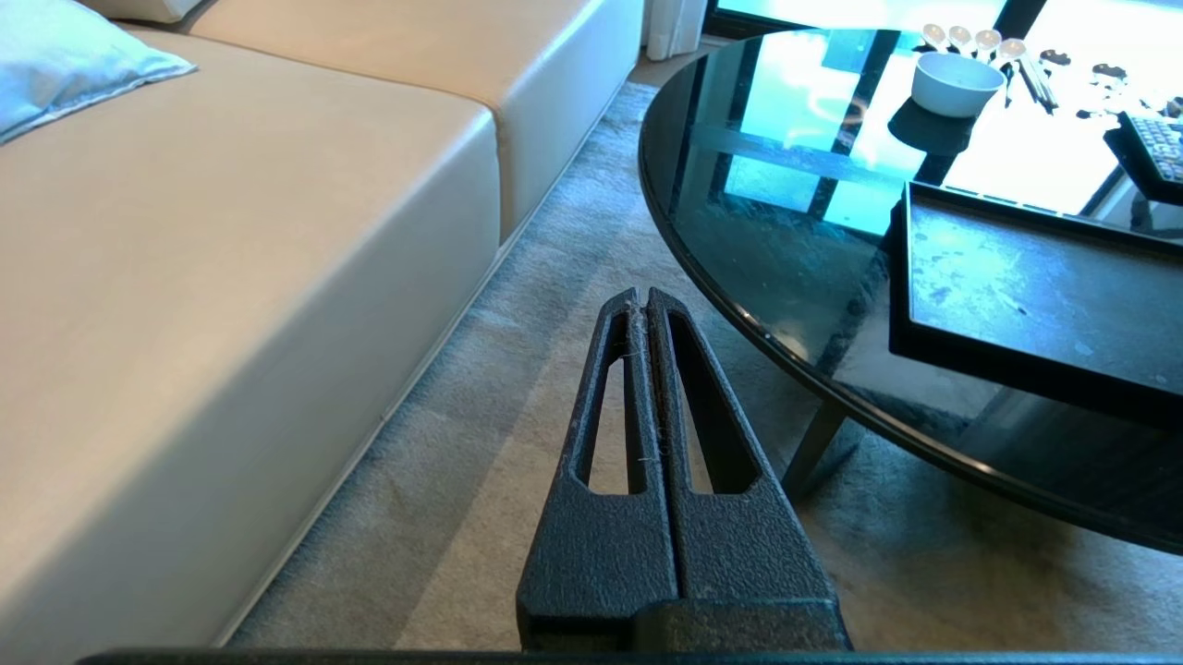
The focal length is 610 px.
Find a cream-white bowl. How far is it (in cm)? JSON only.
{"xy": [958, 81], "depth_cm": 88.2}
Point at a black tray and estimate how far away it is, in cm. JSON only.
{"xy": [1037, 294], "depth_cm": 57.5}
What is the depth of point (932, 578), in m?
0.84
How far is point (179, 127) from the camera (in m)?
0.71
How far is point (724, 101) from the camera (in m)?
0.84
